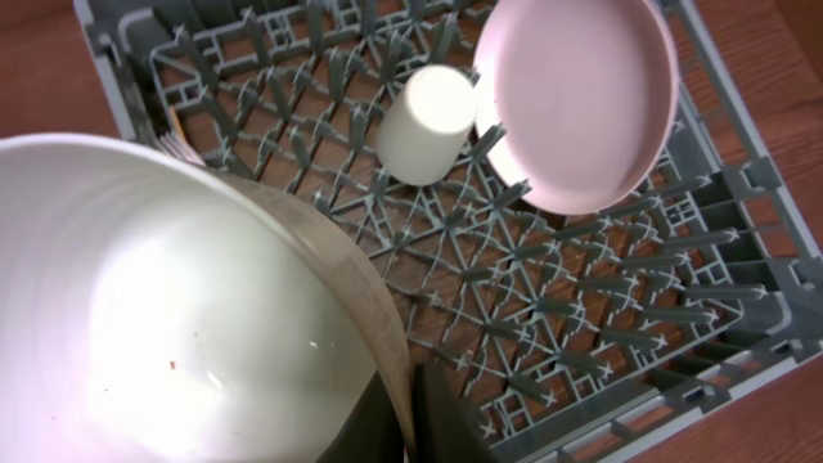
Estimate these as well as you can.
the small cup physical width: 6.4 cm.
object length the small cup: 10.4 cm.
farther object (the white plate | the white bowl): The white plate.
